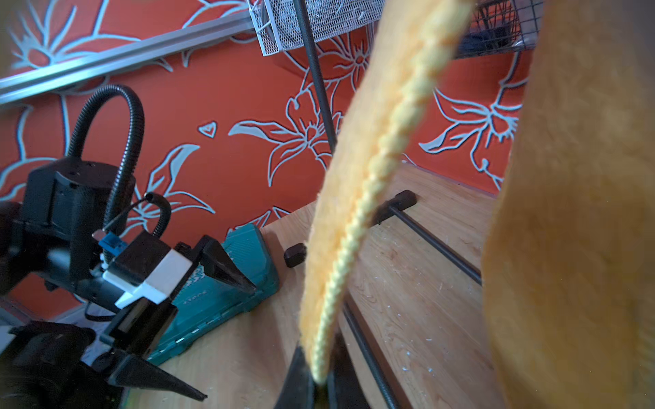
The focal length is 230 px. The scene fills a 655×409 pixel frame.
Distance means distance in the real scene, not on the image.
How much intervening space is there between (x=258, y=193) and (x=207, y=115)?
221mm

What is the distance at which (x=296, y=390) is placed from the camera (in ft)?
0.20

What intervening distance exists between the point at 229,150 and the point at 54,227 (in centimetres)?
38.8

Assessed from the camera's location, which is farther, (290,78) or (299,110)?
(299,110)

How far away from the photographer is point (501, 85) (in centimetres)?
40.8

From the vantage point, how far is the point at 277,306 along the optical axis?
0.40m

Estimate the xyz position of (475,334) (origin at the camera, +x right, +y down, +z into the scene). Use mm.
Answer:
(192, 156, 284)

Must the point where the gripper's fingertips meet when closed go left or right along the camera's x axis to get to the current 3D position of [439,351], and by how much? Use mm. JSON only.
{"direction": "right", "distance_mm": 145}

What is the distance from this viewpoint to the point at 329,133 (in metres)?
0.39

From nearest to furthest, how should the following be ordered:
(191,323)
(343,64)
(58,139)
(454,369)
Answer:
(454,369) → (191,323) → (58,139) → (343,64)

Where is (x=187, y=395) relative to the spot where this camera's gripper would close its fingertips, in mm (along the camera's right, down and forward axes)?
(-122, 116, 114)

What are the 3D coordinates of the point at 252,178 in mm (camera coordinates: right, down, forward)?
(-186, -54, 626)

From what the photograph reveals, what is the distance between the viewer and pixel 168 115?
1.655 ft

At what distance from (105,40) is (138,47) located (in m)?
0.06

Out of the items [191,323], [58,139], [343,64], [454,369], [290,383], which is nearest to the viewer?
[290,383]

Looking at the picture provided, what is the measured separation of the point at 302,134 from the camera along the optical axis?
2.090 feet

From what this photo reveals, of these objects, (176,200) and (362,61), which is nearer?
(176,200)

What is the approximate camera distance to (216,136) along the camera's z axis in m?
0.56

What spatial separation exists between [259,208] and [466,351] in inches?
21.48

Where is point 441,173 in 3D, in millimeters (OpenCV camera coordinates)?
(325, -65, 614)

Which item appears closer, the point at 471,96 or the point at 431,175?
the point at 471,96

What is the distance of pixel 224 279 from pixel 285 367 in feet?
0.47

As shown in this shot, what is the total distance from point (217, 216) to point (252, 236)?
191 millimetres

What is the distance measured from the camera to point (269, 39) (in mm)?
437

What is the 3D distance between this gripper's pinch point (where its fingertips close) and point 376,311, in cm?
28.2

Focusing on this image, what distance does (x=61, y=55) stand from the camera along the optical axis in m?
0.41

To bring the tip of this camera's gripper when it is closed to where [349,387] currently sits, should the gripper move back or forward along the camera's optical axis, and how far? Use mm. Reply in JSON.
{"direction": "back", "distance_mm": 34}
